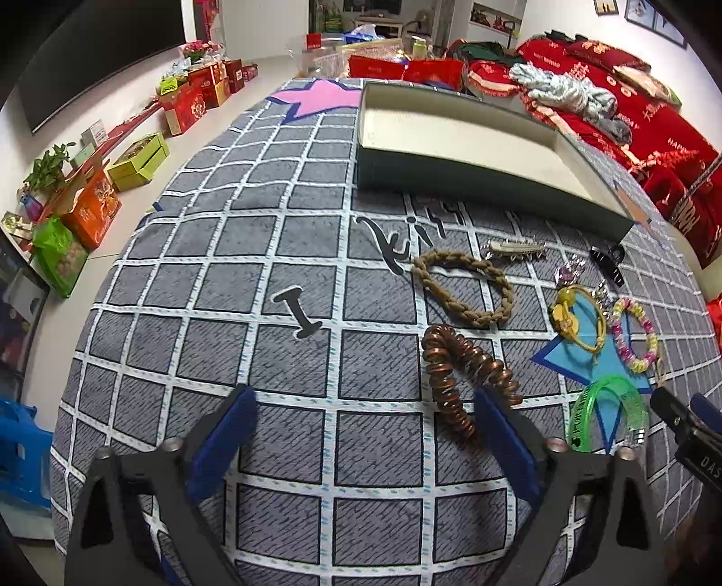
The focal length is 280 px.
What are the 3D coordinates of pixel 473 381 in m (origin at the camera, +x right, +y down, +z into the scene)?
(0.053, 0.035, 0.125)

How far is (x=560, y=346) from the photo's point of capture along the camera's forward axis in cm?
13.7

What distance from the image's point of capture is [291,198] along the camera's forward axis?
0.593ft

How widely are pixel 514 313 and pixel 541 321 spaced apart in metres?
0.021

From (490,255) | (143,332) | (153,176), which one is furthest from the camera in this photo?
(153,176)

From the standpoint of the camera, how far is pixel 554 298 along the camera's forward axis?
156mm

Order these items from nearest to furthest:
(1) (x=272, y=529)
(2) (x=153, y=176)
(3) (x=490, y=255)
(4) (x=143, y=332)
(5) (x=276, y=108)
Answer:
(1) (x=272, y=529) → (4) (x=143, y=332) → (3) (x=490, y=255) → (5) (x=276, y=108) → (2) (x=153, y=176)

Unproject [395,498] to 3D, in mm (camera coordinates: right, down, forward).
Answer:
(13, 80, 97)

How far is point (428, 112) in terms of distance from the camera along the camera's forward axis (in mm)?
288

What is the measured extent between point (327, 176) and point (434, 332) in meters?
0.151

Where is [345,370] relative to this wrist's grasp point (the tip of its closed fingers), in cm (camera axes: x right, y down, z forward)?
(-0.8, -0.6, -0.6)

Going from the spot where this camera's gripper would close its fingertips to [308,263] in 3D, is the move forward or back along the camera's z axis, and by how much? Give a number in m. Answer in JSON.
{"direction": "forward", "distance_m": 0.024}

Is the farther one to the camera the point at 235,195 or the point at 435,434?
the point at 235,195

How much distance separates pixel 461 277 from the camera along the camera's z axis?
6.16 inches

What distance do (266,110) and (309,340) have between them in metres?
0.330

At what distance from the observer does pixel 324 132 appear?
24.3cm

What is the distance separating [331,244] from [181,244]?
107 mm

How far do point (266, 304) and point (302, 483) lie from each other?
0.295 ft

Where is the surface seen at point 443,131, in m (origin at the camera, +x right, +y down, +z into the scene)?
(0.090, -0.200, 0.259)

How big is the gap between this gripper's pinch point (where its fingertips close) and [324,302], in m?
0.044

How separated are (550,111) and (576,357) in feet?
5.161

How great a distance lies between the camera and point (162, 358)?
120 mm

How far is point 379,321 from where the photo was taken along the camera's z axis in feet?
0.455

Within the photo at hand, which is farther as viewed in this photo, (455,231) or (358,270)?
(455,231)

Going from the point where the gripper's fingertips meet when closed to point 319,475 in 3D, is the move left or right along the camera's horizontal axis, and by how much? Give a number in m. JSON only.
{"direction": "left", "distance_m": 0.018}

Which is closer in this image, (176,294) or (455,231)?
(176,294)

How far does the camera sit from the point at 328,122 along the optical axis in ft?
0.844
